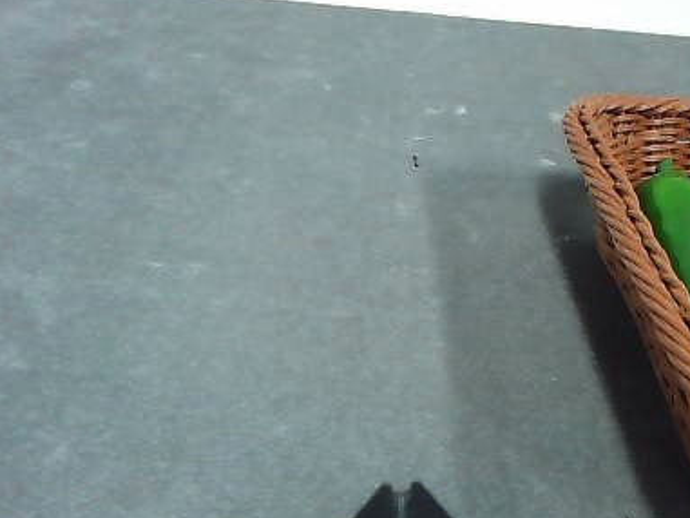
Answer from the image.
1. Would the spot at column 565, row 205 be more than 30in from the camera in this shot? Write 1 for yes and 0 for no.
0
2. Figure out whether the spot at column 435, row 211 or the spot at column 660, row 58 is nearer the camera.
spot at column 435, row 211
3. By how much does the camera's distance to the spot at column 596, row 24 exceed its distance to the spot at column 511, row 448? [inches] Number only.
17
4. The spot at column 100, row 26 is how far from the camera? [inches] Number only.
25
